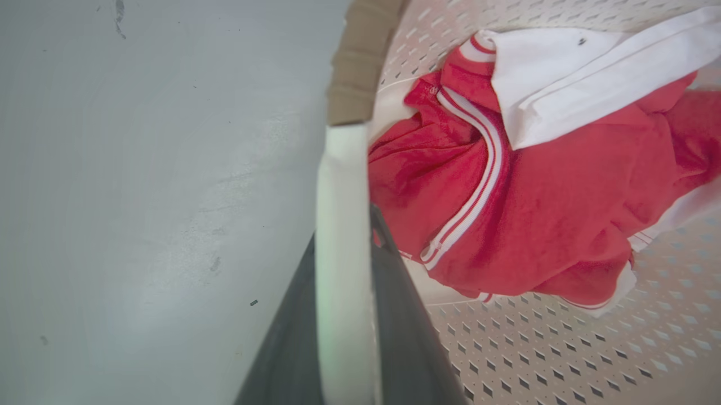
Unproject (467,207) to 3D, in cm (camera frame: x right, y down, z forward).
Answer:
(8.2, 0.9, 20.8)

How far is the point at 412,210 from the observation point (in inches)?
8.37

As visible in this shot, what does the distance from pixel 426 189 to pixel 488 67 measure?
9.3cm

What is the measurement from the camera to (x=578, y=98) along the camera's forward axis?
17.9 centimetres

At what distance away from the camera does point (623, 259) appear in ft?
0.648

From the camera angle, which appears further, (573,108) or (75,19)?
(75,19)

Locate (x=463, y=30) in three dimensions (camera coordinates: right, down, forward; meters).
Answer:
(0.067, -0.106, 0.174)

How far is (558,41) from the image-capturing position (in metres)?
0.174

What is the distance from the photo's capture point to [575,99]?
0.588 ft

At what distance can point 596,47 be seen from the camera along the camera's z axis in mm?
177

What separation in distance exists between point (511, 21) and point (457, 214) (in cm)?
13.4

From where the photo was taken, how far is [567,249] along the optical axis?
18.4 cm

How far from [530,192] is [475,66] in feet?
0.314

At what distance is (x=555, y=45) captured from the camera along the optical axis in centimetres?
17.5

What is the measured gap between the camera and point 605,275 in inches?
7.73

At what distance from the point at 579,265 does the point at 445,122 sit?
0.145 metres

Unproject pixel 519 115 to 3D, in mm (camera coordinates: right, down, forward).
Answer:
(109, -54, 185)

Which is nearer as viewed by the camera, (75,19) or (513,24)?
(513,24)

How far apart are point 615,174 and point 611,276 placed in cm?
7.7

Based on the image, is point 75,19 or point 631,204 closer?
point 631,204

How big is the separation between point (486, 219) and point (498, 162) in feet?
0.144
